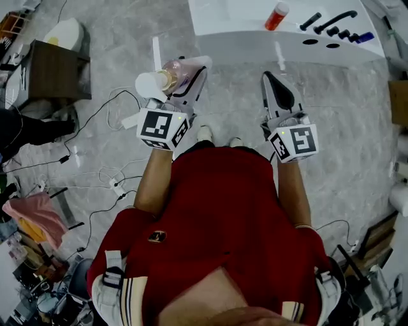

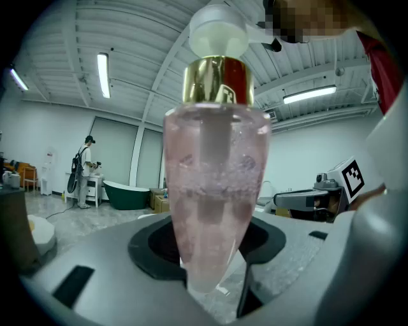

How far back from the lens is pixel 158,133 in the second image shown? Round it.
roughly 3.5 meters

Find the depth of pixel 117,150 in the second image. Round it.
roughly 2.5 meters

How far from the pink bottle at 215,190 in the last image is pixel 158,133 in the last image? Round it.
roughly 4.1 meters

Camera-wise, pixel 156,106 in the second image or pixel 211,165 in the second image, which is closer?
pixel 211,165 in the second image

